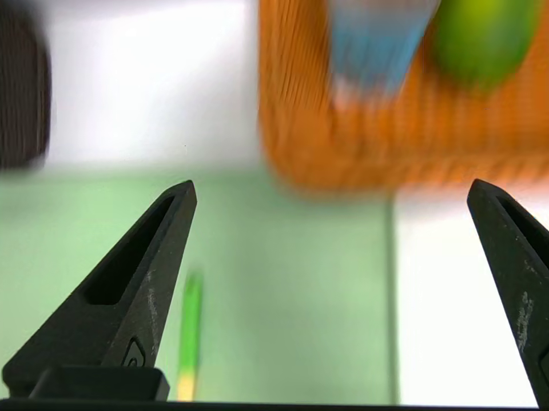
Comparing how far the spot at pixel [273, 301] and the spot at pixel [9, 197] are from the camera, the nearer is the spot at pixel [273, 301].
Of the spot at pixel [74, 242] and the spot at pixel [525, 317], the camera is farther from the spot at pixel [74, 242].
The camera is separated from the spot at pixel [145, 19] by 37.3 cm.
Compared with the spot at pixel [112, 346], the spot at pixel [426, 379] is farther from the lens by 20.0 cm.
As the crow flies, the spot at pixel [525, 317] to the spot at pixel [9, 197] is 43.3 cm.
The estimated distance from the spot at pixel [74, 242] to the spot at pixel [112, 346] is 32.1 cm.
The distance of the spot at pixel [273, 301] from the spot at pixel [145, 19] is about 29.6 cm.
